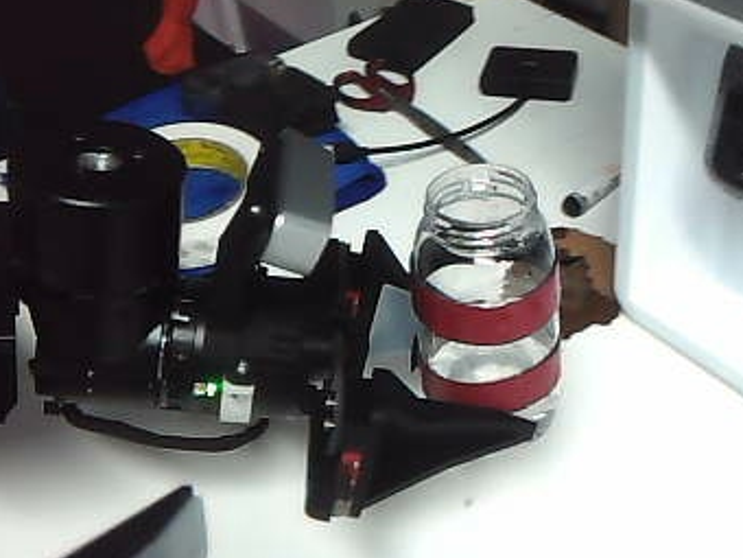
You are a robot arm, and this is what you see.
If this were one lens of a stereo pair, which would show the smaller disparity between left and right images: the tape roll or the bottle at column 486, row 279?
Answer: the tape roll
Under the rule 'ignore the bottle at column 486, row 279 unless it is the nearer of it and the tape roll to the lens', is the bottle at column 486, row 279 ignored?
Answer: no
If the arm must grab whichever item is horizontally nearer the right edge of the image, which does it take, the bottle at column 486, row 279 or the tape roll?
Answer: the bottle
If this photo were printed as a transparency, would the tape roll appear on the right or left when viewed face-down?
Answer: right
